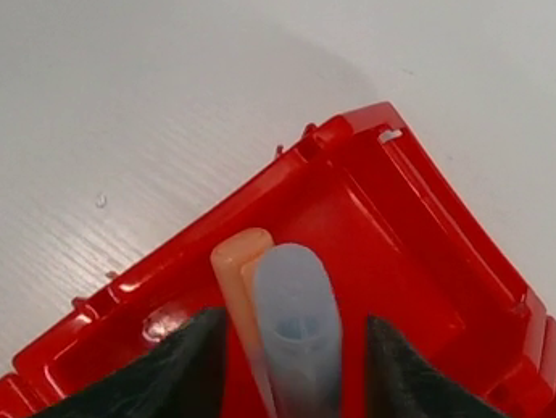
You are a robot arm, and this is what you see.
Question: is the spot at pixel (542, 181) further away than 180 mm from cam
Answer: Yes.

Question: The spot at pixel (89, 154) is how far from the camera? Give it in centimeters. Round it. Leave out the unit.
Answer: 30

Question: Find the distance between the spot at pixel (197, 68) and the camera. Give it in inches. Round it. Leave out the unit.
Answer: 12

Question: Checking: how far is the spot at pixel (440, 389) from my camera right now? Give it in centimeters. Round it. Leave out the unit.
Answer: 9

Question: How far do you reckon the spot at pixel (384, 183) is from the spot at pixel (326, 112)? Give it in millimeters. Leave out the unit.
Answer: 53

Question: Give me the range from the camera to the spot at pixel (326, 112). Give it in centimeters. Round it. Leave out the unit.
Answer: 31

